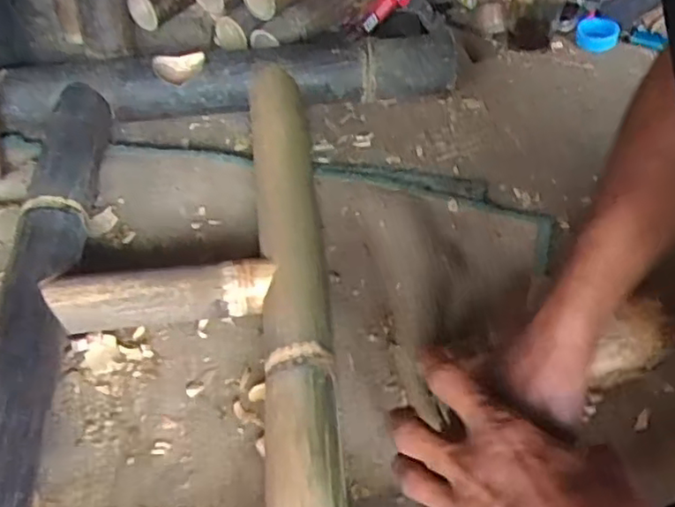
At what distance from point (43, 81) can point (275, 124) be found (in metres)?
0.273

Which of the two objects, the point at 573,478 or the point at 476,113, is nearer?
the point at 573,478

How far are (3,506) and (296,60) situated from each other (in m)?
0.531

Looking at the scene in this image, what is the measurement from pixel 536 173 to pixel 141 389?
474mm

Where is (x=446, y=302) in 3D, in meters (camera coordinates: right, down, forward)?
(0.102, 0.046, 0.607)

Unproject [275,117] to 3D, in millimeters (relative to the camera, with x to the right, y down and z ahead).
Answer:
(-68, -150, 723)

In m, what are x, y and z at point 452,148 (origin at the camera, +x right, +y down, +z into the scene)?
(0.135, -0.123, 0.762)

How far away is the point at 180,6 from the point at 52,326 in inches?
19.93

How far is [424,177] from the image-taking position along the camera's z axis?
2.392 ft

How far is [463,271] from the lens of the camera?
0.632 metres

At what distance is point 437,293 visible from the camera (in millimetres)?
611

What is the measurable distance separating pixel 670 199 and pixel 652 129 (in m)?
0.043

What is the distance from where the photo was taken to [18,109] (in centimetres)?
73.9

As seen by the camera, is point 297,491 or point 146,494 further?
point 146,494

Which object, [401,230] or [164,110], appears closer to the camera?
[401,230]

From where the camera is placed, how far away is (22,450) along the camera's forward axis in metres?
0.477

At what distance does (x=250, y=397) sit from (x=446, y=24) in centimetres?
60.1

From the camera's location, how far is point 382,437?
528 mm

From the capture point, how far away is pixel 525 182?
0.723 m

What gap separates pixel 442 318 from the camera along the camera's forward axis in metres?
0.594

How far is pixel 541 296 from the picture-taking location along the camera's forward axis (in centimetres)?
62.4

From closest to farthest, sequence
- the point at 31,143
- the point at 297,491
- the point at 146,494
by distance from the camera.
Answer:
the point at 297,491 < the point at 146,494 < the point at 31,143

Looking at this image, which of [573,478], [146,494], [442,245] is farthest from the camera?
[442,245]
